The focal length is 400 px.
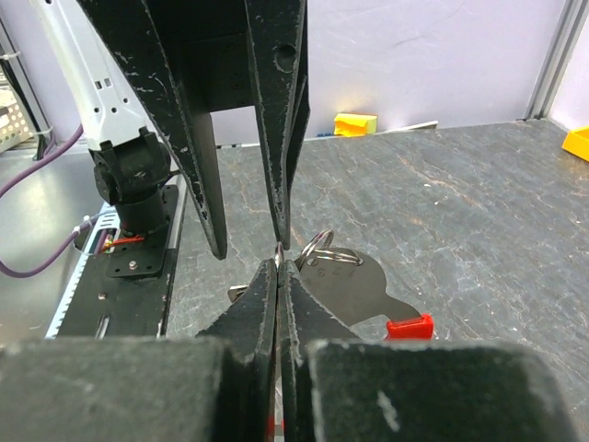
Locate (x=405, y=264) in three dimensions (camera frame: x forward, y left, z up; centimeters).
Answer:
(50.0, -13.8, -5.5)

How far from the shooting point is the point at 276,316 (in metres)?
0.098

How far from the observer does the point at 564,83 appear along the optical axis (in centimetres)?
79.5

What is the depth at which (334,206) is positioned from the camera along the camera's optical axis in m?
0.600

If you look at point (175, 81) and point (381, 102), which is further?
point (381, 102)

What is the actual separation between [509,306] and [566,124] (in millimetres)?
541

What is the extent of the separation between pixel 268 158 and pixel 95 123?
1.155 feet

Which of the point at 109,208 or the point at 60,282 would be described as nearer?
the point at 60,282

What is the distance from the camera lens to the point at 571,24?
2.447 ft

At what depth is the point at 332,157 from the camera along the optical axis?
0.713 metres

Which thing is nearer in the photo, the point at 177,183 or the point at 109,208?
the point at 109,208

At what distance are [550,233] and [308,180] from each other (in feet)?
1.150

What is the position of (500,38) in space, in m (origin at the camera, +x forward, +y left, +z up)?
(0.768, -0.393, 0.349)

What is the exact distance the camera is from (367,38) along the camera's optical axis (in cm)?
74.1

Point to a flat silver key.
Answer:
[354,284]

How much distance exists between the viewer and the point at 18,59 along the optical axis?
2.244ft

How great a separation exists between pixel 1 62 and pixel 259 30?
2.487 feet

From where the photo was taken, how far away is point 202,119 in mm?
172
